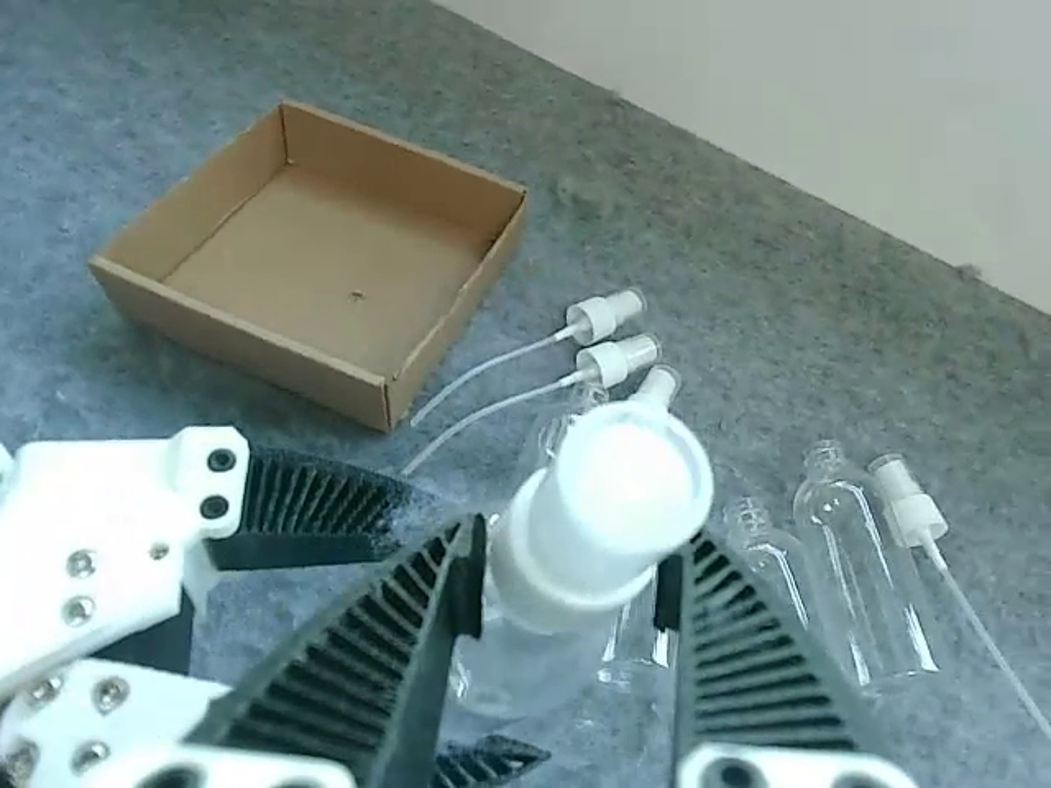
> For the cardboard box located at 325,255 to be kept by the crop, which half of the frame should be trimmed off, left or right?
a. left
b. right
b
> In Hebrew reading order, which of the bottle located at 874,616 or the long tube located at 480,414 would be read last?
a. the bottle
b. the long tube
b
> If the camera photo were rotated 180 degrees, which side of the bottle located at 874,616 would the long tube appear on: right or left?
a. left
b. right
b
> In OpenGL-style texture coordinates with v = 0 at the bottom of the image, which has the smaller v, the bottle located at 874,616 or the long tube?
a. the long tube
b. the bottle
b
